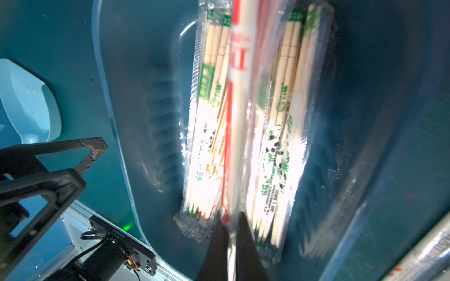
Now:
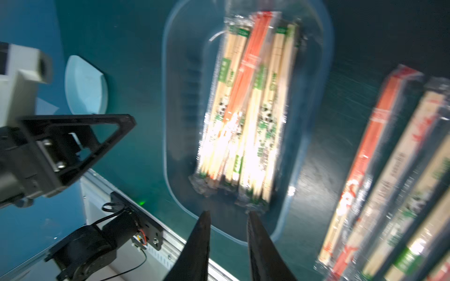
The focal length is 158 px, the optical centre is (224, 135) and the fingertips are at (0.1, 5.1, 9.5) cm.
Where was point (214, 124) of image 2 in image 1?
[200, 156]
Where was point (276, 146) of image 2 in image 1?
[289, 186]
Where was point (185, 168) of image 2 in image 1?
[170, 205]
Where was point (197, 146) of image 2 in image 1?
[181, 179]
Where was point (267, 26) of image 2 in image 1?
[273, 11]
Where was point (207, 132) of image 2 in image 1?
[191, 164]
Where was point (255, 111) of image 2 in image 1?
[256, 138]
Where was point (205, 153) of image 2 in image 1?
[191, 189]
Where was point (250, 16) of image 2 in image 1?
out of view
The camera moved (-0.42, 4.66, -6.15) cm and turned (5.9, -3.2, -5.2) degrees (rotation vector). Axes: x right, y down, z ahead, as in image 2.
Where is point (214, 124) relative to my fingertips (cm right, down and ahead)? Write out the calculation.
In image 1: (200, 156)
Lens distortion: small
Corrected for the turn = (200, 156) rotated by (-5.9, 3.2, 5.2) degrees = (206, 171)
Disparity in y = 171 - 124 = 47 px
Pixels from centre = 171 - 135 = 36 px
Depth = (focal length * move down - pixels from centre * move ahead) / disparity = (158 * 4.66 - 36 * (-6.15)) / 47 = (736.28 - (-221.4)) / 47 = 957.68 / 47 = 20.4 cm
Right of the camera = (x - centre x) * depth / focal length = (214 - 224) * 20.4 / 158 = -1.3 cm
Down from the camera = (y - centre y) * depth / focal length = (124 - 135) * 20.4 / 158 = -1.4 cm
Offset = (right, down, depth) - fingertips = (-1.3, -1.4, 20.4) - (0.1, 5.1, 9.5) = (-1.4, -6.5, 10.9) cm
Between the fingers? no
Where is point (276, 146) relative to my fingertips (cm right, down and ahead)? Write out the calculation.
In image 1: (289, 186)
Lens distortion: small
Corrected for the turn = (289, 186) rotated by (-5.9, 3.2, 5.2) degrees = (297, 213)
Disparity in y = 213 - 146 = 67 px
Pixels from centre = 213 - 135 = 78 px
Depth = (focal length * move down - pixels from centre * move ahead) / disparity = (158 * 4.66 - 78 * (-6.15)) / 67 = (736.28 - (-479.7)) / 67 = 1215.98 / 67 = 18.1 cm
Right of the camera = (x - centre x) * depth / focal length = (276 - 224) * 18.1 / 158 = 6.0 cm
Down from the camera = (y - centre y) * depth / focal length = (146 - 135) * 18.1 / 158 = 1.3 cm
Offset = (right, down, depth) - fingertips = (6.0, 1.3, 18.1) - (0.1, 5.1, 9.5) = (5.9, -3.8, 8.6) cm
Between the fingers? no
